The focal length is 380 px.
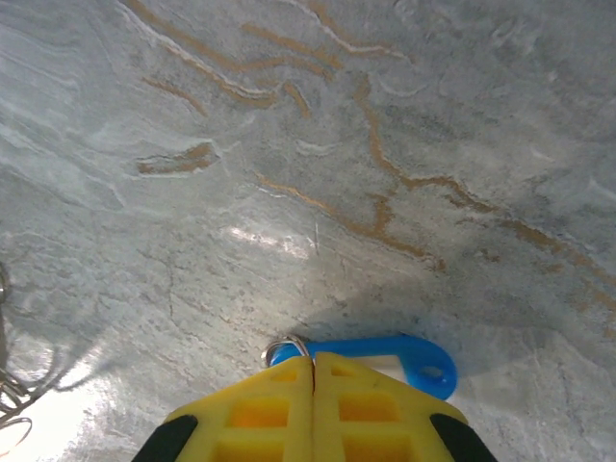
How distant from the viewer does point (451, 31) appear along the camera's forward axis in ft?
0.223

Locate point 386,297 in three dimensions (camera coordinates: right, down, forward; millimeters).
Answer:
(19, 16, 90)

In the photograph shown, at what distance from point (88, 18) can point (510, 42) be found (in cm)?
9.2

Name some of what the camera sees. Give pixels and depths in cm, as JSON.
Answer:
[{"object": "blue key", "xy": [385, 348], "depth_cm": 9.2}]

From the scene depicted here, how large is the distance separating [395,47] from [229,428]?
0.074 meters

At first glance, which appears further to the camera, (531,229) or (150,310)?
(150,310)

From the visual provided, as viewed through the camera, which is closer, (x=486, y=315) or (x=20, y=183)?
(x=486, y=315)

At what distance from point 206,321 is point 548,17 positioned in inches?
4.16

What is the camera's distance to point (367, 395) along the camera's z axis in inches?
2.81

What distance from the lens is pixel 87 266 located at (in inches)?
4.60

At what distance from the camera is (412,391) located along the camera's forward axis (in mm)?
71

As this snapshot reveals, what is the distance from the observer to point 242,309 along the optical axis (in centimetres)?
10.5

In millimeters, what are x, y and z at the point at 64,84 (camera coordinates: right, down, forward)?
(-63, -38, 96)

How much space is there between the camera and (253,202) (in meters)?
0.092

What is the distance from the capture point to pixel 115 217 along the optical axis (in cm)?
10.7

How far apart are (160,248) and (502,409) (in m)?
0.099

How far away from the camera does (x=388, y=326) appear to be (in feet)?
0.305
